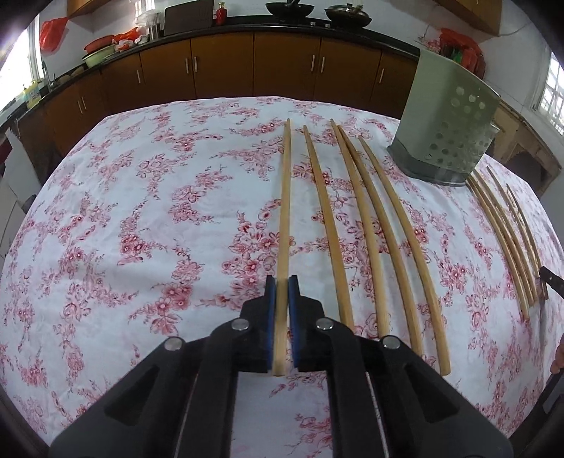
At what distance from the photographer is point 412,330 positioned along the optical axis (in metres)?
0.112

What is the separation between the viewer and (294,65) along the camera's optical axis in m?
1.001

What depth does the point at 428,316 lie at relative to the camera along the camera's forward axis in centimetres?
12.0

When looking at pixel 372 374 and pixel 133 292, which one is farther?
pixel 133 292

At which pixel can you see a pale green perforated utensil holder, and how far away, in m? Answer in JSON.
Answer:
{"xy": [448, 141], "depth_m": 0.165}

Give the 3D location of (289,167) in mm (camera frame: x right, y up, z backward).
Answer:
(7, 58, -195)

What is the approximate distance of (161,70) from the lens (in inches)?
36.99

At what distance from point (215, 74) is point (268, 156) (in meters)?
1.263

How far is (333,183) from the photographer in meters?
0.190

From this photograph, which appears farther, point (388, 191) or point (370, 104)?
point (370, 104)

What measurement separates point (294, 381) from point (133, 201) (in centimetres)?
18.9

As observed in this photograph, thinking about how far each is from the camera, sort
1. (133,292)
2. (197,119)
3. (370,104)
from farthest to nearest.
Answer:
(370,104)
(197,119)
(133,292)

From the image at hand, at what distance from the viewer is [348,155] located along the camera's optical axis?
217mm

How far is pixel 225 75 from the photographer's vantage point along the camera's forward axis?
1039 mm

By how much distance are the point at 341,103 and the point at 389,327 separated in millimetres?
1430

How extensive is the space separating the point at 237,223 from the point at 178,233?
45 mm

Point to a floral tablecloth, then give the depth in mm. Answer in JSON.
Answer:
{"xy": [141, 218], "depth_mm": 152}

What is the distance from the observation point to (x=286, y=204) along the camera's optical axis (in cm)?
16.8

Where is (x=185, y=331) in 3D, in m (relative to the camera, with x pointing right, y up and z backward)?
(-0.056, -0.059, -0.108)
